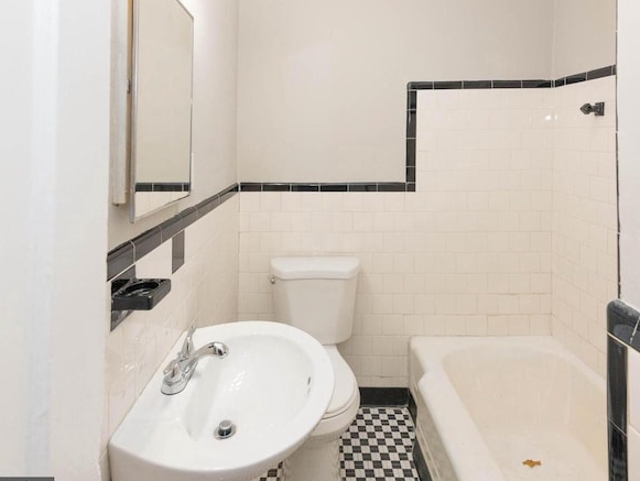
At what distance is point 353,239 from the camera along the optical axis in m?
2.48

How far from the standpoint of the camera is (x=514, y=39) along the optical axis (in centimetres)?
241

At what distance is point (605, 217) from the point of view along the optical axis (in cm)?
202

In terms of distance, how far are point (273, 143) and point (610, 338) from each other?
6.64 feet

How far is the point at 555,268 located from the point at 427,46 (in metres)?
1.35

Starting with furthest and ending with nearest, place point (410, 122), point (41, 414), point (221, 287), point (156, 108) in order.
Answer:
point (410, 122), point (221, 287), point (156, 108), point (41, 414)

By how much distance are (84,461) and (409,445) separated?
216 centimetres

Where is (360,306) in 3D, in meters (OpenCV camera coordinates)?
(0.22, 0.36, 2.52)

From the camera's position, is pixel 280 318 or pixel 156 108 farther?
pixel 280 318

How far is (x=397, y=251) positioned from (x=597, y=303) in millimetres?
958

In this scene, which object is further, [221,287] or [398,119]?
[398,119]

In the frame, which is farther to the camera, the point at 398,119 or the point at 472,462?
the point at 398,119

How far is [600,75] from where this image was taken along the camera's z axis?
2011 millimetres

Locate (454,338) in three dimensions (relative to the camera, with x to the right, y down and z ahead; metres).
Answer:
(0.73, 0.53, 2.50)

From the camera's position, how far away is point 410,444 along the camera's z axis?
7.33ft

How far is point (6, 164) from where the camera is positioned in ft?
0.83

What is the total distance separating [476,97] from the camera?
242 centimetres

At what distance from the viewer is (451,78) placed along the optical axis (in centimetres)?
242

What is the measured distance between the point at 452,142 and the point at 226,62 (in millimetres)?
1211

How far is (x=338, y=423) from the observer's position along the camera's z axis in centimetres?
166

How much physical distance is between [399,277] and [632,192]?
1.89 m

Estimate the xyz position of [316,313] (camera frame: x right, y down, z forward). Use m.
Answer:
(-0.02, 0.36, 2.28)

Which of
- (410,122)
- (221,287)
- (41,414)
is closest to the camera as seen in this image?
(41,414)
